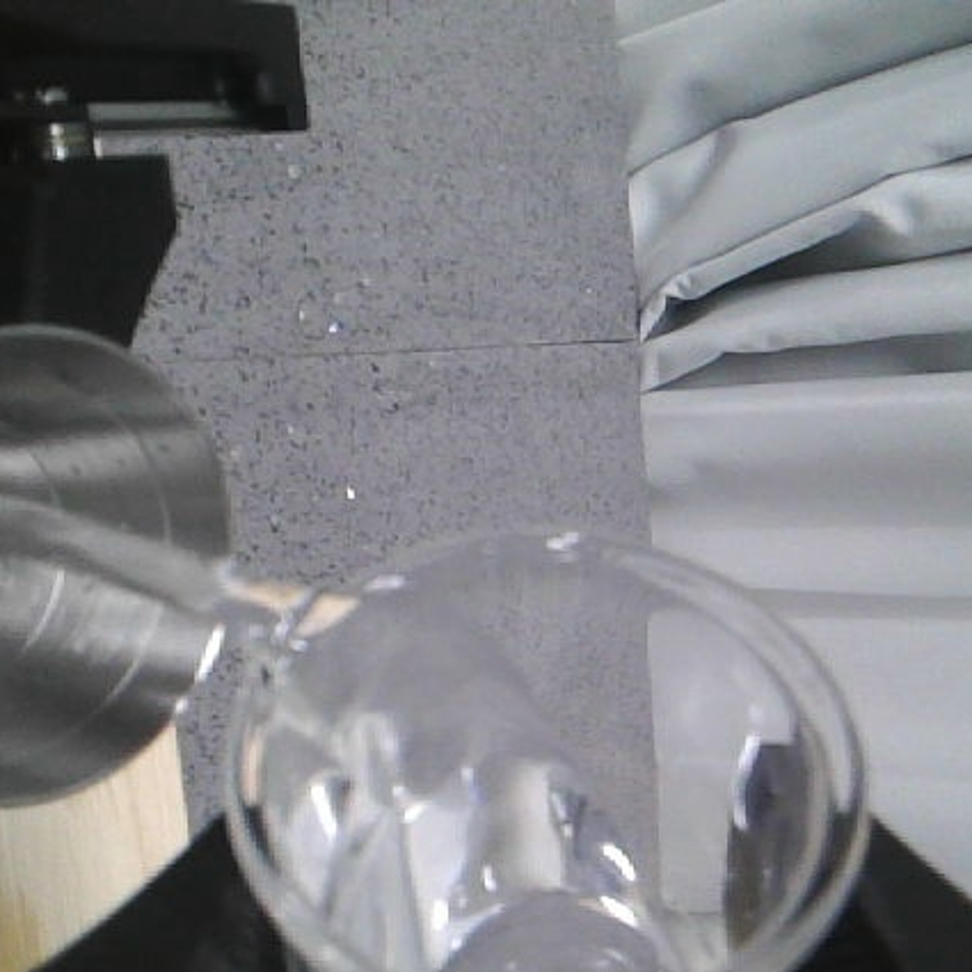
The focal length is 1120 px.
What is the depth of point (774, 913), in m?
0.101
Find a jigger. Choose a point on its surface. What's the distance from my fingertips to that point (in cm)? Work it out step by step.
Where the fingertips would meet: pixel (558, 828), depth ~ 11.7 cm
Jigger: pixel (17, 572), depth ~ 12.8 cm
Forward = object depth - fingertip depth = 12.8 - 11.7 = 1.1 cm
Right of the fingertips ~ -6.1 cm
Down from the fingertips ~ -2.6 cm
Straight-line distance = sqrt(forward**2 + right**2 + down**2) = sqrt(1.1**2 + (-6.1)**2 + (-2.6)**2) = 6.7 cm
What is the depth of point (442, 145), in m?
0.438
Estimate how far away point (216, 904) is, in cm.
8.4
